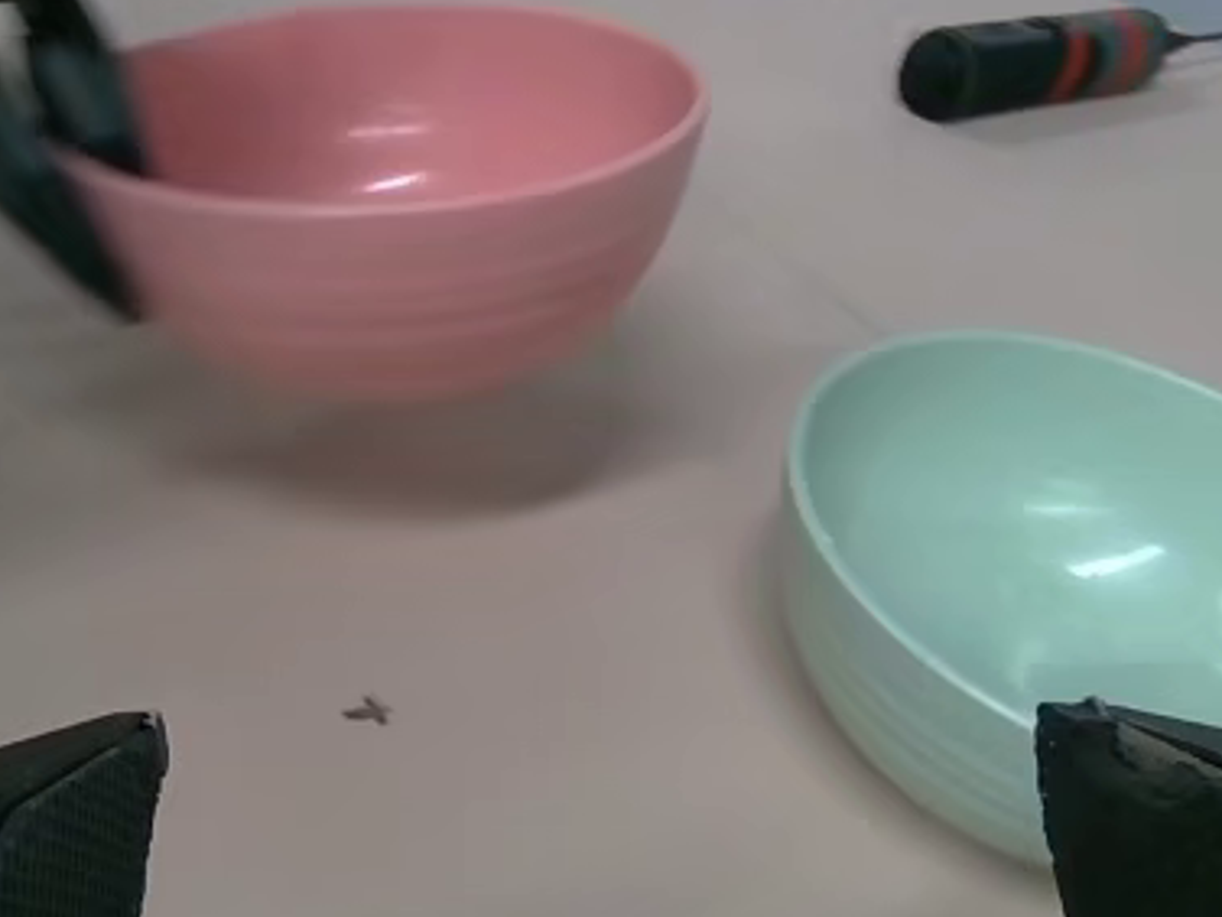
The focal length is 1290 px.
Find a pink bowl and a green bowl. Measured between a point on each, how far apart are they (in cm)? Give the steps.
Pink bowl: pixel (388, 173), depth ≈ 32.7 cm
Green bowl: pixel (1139, 583), depth ≈ 27.0 cm
Difference in the image plane ≈ 19.5 cm
Depth difference = 32.7 - 27.0 = 5.7 cm
Straight-line distance = √(difference in the image plane² + depth difference²) = √(19.5² + 5.7²) = 20.3 cm
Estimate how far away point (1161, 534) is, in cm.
27.3
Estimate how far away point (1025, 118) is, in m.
0.541
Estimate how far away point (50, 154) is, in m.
0.254
